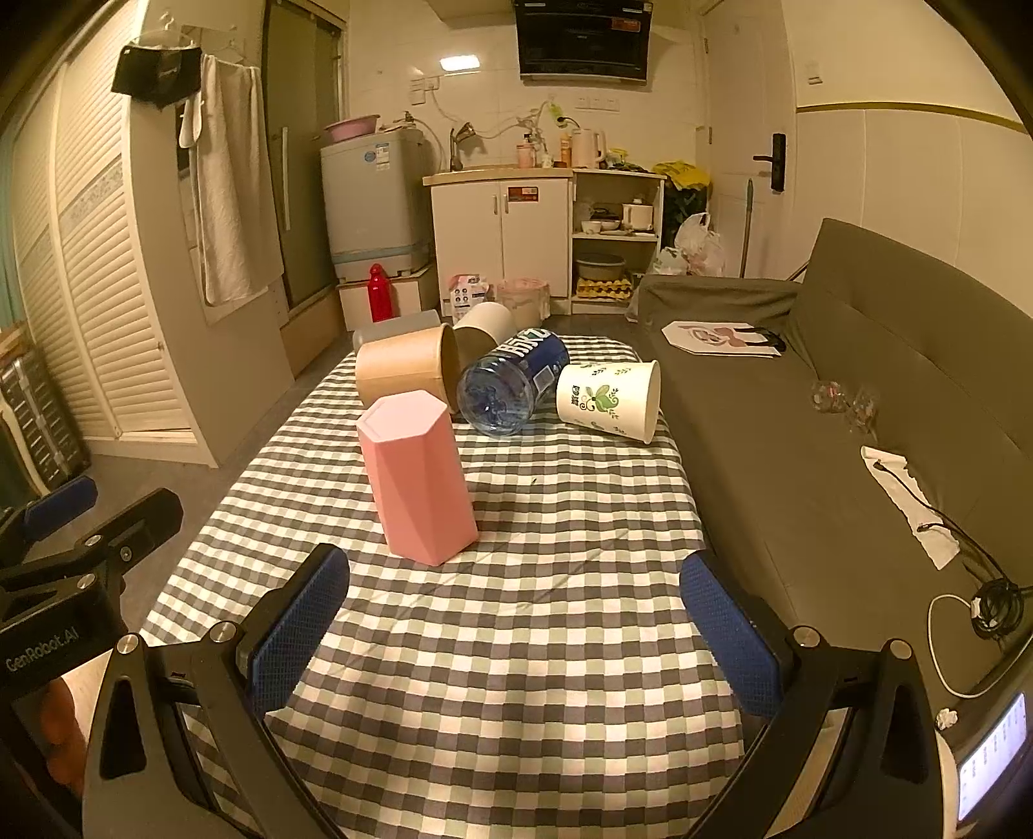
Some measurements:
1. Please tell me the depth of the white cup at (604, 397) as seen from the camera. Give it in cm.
31.7
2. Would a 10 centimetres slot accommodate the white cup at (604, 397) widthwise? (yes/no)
Yes.
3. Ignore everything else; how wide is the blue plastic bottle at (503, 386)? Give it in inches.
2.3
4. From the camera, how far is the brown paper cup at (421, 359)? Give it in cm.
33.9
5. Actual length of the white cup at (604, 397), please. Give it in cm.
8.7
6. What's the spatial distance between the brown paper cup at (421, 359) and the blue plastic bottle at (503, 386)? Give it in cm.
7.9
